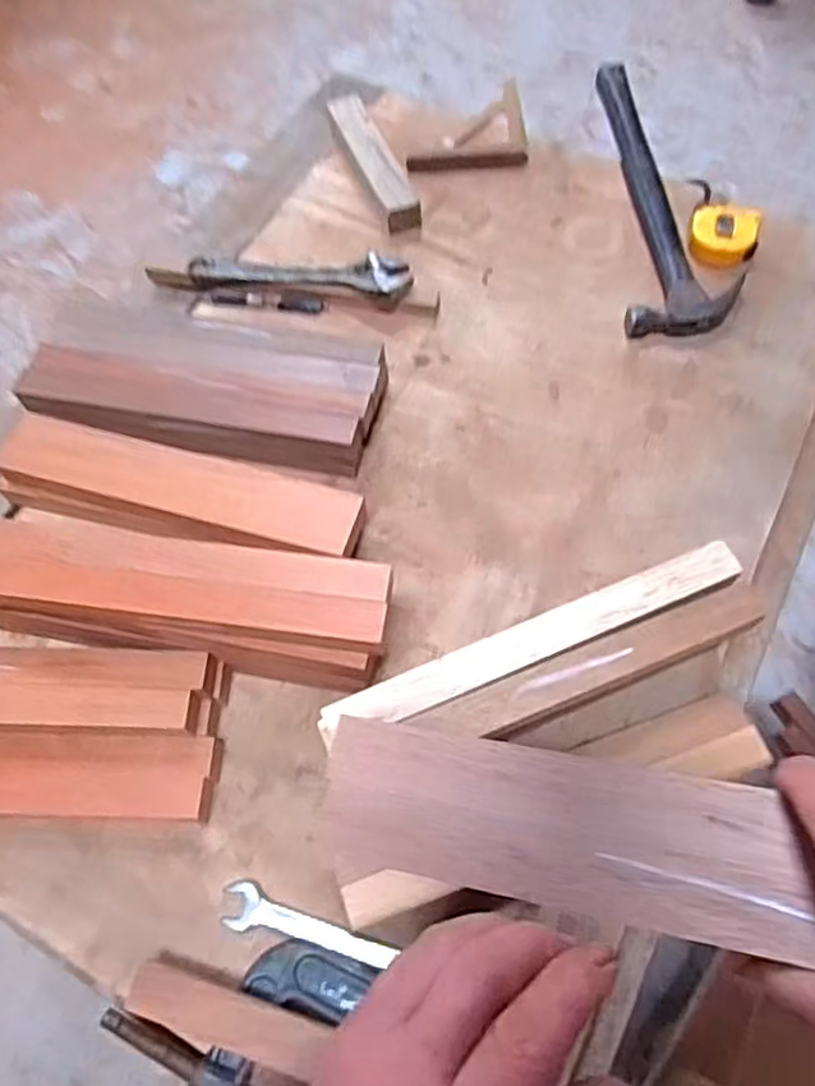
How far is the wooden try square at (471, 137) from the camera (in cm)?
92.7
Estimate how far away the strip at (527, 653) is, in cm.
55.0
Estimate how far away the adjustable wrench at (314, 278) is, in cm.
80.5
